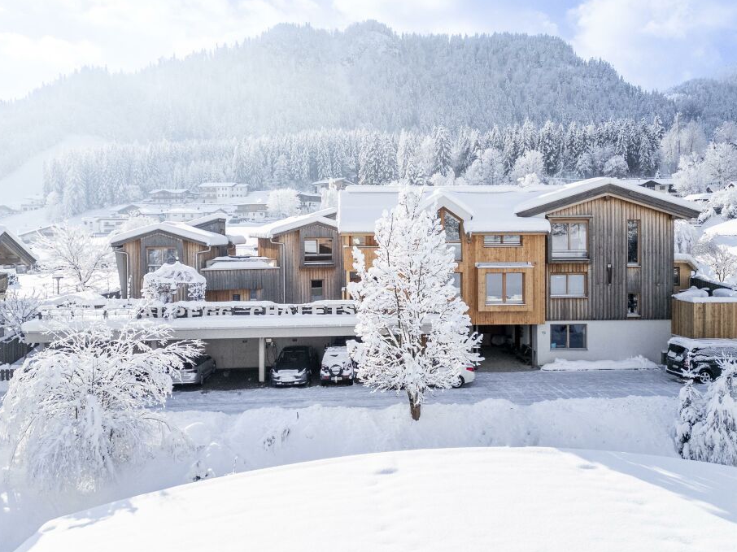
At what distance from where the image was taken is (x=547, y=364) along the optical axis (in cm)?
2347

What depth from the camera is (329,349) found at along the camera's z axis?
23.0 m

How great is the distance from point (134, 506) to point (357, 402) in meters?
9.21

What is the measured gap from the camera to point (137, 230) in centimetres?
2785

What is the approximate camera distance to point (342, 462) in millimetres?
13527

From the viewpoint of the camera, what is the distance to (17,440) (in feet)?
49.2

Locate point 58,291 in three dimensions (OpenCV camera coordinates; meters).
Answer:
(-26.38, 1.21, 45.55)

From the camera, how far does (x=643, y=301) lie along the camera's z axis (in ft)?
77.2

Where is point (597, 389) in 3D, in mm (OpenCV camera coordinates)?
(9345, 4613, 20460)

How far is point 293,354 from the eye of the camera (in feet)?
76.9

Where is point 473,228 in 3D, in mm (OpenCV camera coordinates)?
(4786, -2183, 22600)

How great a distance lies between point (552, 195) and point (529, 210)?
1.35 meters

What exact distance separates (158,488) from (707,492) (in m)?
14.3

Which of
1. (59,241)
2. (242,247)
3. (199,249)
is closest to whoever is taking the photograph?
(199,249)

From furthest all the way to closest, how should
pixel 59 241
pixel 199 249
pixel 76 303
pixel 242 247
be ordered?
pixel 242 247 > pixel 59 241 > pixel 199 249 > pixel 76 303

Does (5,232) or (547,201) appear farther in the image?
(5,232)

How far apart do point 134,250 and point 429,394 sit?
1806 cm

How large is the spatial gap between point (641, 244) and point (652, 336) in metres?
4.46

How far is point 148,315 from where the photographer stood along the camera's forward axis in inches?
878

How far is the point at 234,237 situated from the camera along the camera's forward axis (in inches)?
1709

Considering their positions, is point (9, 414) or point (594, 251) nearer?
point (9, 414)

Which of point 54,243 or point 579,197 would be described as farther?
point 54,243

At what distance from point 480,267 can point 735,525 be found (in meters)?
14.4
